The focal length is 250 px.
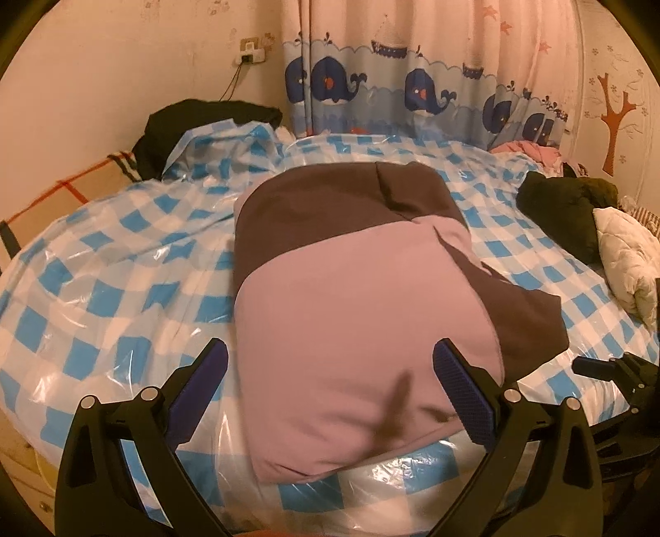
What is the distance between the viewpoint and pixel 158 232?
1.488 ft

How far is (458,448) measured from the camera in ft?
0.57

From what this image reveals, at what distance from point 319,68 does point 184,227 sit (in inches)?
36.70

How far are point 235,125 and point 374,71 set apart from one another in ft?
2.32

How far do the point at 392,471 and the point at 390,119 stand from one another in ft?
4.15

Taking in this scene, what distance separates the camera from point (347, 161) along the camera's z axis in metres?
0.77

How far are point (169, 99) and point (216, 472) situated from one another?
4.409 ft

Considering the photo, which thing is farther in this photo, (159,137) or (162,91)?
(162,91)

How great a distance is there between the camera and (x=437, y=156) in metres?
0.85

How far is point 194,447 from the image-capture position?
0.17m

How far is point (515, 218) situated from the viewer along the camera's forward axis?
60.3cm

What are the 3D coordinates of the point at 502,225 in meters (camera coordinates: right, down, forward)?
(0.458, -0.117, 0.544)

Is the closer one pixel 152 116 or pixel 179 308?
pixel 179 308

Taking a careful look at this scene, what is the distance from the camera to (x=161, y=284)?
340 mm

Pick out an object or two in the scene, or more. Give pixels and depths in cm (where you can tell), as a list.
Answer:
- whale curtain [413, 95]: 89.5 cm
- black garment [196, 113]: 65.5 cm
- dark jacket [565, 211]

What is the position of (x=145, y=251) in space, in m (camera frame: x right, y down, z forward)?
(-0.353, -0.036, 0.394)

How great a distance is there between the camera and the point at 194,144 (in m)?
0.59

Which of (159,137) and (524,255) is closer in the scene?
(524,255)
